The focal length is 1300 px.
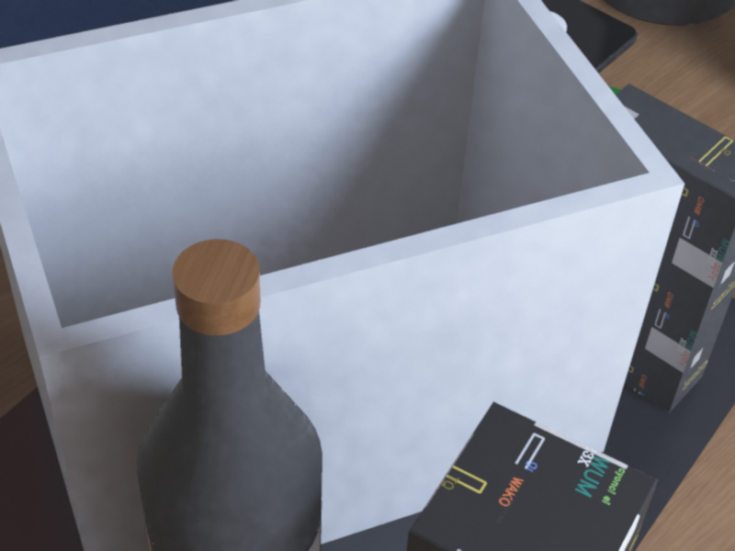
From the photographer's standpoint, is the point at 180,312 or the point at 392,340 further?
the point at 392,340

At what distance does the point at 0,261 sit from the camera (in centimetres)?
85.1

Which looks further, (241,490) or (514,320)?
(514,320)

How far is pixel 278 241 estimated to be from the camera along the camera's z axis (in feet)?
2.672

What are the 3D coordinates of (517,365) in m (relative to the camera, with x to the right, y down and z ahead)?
(0.076, 0.046, 0.663)

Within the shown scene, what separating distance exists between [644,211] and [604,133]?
0.052 metres

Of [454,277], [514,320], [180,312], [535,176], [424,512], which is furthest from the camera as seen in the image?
[535,176]

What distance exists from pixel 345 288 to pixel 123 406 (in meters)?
0.109

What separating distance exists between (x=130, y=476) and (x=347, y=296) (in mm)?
137

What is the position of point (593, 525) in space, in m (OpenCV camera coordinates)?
(0.084, 0.093, 0.481)

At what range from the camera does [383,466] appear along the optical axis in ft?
2.248

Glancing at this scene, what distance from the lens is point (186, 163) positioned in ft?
2.421

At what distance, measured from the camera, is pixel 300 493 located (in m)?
0.518

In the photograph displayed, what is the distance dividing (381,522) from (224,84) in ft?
0.845

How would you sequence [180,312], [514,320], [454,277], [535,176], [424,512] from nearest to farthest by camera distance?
[180,312] → [424,512] → [454,277] → [514,320] → [535,176]

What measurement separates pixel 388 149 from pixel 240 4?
0.493 feet

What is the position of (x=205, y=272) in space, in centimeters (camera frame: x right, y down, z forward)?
(-5.6, -0.1, 44.8)

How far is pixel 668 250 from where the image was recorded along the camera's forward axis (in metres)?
0.708

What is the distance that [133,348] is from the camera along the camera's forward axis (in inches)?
21.28

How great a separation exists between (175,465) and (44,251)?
28.1cm

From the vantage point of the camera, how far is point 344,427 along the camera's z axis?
2.111ft

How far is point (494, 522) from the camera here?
48.1 cm
